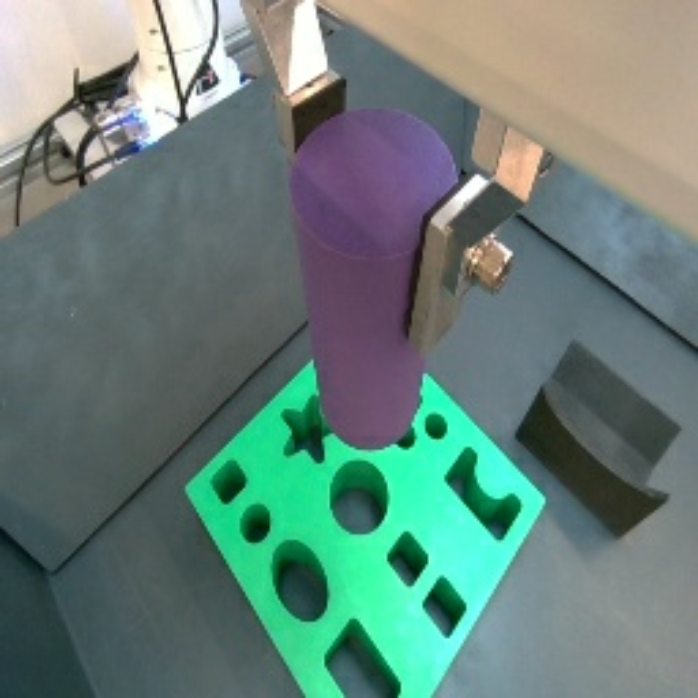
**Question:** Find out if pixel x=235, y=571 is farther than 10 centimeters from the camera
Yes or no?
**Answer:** yes

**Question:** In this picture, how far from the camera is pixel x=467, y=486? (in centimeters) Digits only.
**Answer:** 40.8

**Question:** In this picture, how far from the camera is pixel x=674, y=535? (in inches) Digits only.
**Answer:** 16.1

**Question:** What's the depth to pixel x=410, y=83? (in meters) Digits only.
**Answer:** 0.563

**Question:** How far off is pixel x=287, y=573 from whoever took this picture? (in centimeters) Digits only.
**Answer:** 38.6

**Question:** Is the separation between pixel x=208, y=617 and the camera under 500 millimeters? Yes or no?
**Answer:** yes

